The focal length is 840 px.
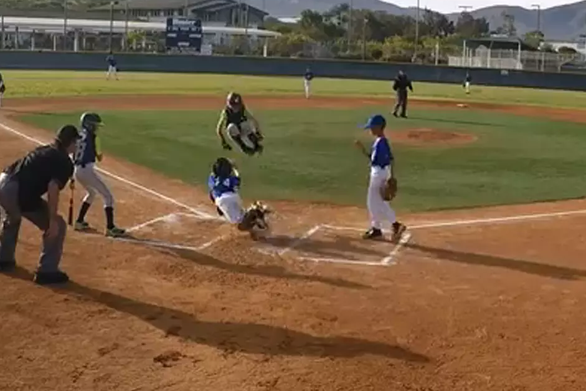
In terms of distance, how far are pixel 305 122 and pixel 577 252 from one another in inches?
728

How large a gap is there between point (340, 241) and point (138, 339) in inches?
195

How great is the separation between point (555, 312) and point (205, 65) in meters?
58.6

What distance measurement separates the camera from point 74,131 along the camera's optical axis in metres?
9.61

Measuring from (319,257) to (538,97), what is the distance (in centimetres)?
4186

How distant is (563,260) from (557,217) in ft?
10.2

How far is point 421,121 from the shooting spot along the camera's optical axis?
101 feet

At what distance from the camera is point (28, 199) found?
31.6ft

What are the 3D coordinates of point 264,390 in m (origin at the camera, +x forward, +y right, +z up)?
(6.97, -0.23, -1.62)

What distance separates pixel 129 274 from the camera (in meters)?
10.5

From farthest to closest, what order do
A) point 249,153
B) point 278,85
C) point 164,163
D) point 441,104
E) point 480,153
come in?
point 278,85 → point 441,104 → point 480,153 → point 164,163 → point 249,153

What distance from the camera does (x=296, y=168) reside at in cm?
1941

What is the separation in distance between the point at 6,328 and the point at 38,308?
61 centimetres

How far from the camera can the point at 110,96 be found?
40.1m

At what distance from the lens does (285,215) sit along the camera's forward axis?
1428 centimetres

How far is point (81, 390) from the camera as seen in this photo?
6.90 metres

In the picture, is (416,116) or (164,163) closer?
(164,163)

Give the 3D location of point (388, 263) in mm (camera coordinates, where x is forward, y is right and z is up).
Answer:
(11302, 1287, -917)

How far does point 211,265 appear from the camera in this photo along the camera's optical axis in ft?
35.9

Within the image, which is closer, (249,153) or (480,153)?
(249,153)

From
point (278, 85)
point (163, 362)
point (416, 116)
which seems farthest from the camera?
point (278, 85)

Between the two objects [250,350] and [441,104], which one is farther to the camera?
[441,104]

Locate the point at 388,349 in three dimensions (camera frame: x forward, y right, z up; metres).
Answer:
(8.01, 0.91, -1.47)
